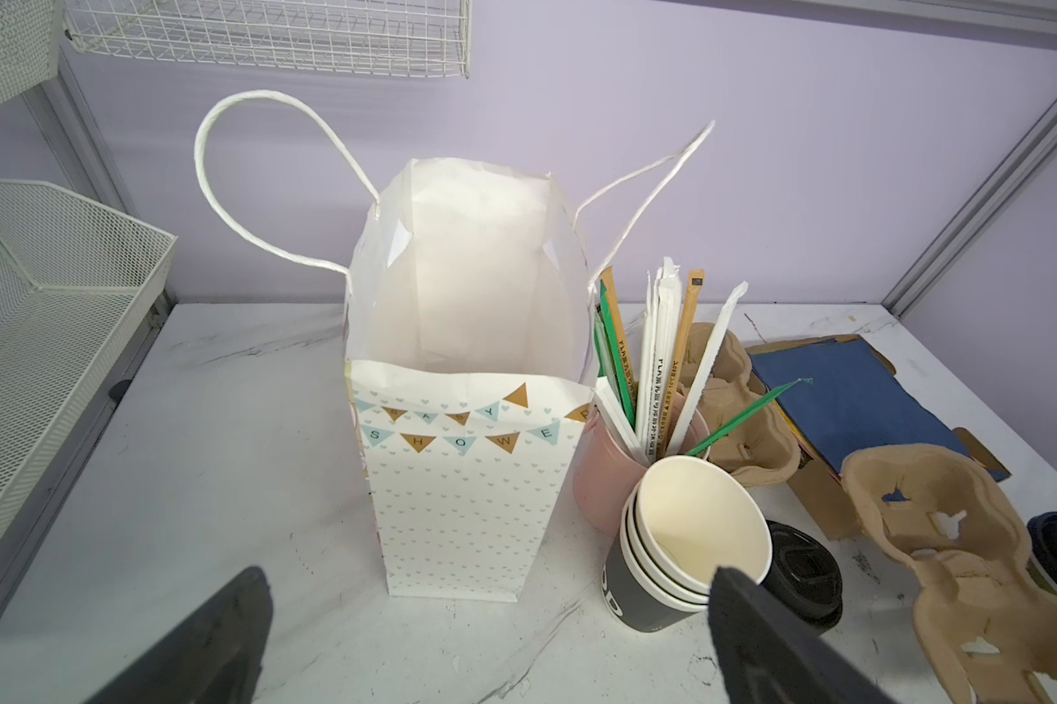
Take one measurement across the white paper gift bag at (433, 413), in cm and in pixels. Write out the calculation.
Physical size ≈ 32.7 cm
Edges: (420, 595), (452, 159)
Size in the image = sqrt((452 - 420)^2 + (595 - 159)^2) = 437 px
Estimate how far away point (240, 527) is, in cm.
39.5
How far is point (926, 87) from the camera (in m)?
0.542
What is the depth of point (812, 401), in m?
0.507
